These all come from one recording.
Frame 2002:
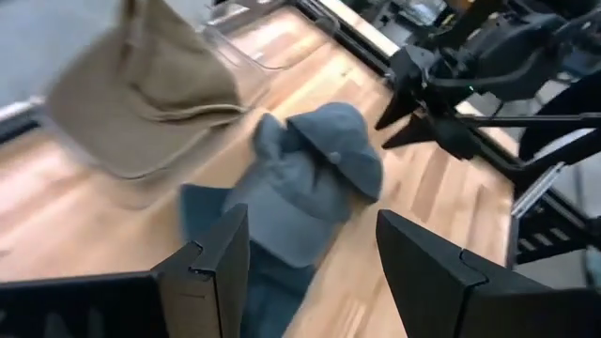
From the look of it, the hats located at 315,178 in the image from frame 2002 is 0.46 metres from the camera.
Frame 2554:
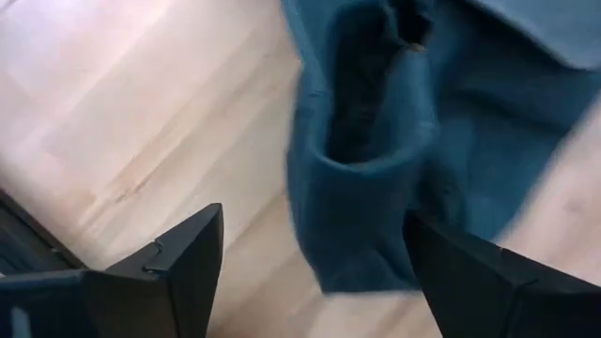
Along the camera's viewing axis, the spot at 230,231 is 0.19 metres out.
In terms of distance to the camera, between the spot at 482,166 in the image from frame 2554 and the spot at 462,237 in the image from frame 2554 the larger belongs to the spot at 482,166 in the image from frame 2554.
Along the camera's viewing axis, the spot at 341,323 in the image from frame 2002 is 0.42 metres out.
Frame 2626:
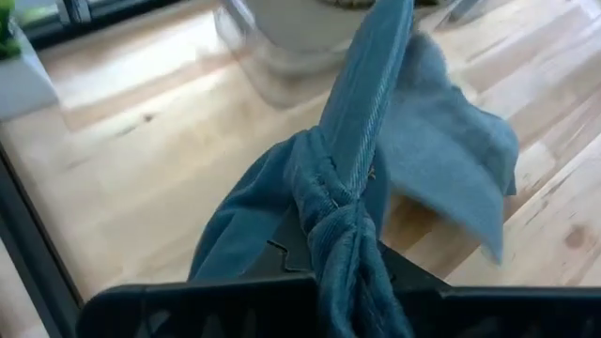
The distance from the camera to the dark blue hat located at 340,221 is 0.09 metres.
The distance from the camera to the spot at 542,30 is 0.45 metres.
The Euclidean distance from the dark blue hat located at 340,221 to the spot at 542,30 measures 0.56 metres.
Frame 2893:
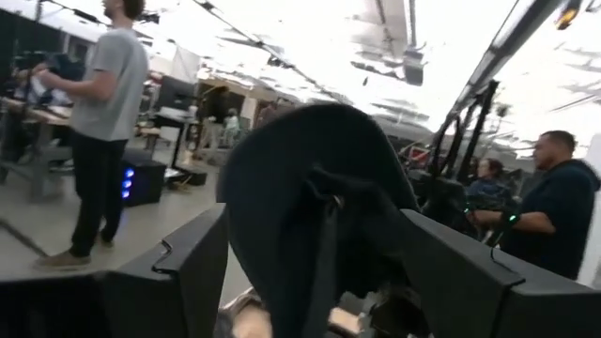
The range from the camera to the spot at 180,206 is 3.81 metres.
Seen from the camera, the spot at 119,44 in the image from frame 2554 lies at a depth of 0.18 metres.
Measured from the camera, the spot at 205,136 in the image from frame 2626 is 0.30 metres away.
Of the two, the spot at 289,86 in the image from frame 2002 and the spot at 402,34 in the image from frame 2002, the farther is the spot at 402,34 in the image from frame 2002.
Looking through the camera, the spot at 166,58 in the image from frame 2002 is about 0.39 metres away.
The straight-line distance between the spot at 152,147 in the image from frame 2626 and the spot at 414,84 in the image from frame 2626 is 0.27 metres.
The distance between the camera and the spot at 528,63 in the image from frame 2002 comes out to 0.29 metres.
